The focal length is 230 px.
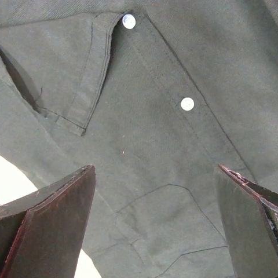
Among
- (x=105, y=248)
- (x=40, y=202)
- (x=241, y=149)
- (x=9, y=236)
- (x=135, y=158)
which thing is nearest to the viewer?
(x=9, y=236)

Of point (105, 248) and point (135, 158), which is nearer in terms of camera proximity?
point (135, 158)

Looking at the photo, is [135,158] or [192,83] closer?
[192,83]

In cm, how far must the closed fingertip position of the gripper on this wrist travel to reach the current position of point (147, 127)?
8.5

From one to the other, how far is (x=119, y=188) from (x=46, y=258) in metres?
0.174

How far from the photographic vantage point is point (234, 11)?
0.176 meters

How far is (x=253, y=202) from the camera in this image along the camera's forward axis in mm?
85

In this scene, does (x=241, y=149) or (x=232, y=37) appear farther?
(x=241, y=149)

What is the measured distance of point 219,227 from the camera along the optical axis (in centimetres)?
24.0

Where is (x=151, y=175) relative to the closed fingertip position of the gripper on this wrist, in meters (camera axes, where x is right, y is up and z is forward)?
(0.004, -0.019, 0.095)

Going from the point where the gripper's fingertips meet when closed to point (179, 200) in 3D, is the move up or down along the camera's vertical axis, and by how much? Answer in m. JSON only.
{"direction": "down", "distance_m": 0.047}

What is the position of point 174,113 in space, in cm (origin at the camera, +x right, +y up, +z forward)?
(3.4, 2.4, 21.6)

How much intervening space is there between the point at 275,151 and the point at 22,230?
0.208 meters

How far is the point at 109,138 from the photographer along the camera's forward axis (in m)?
0.242

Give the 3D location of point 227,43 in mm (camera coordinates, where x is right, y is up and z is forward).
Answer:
(74, 80, 185)

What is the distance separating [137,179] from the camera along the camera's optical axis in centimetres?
25.0

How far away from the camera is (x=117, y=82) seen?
22.1cm

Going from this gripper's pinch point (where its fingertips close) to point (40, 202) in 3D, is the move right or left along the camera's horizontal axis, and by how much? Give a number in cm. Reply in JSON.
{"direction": "left", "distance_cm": 4.7}

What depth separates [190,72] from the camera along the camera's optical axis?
201 millimetres

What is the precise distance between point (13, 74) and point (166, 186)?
190 mm

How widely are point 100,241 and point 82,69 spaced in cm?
21.2

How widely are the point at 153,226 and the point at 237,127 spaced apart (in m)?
0.147

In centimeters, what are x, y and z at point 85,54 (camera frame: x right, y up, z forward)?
(-5.0, 7.8, 21.7)

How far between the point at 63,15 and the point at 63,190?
0.178m

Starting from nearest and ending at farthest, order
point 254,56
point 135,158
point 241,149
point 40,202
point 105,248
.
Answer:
point 40,202 → point 254,56 → point 241,149 → point 135,158 → point 105,248

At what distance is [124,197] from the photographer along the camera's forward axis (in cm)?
26.2

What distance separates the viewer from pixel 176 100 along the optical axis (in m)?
0.211
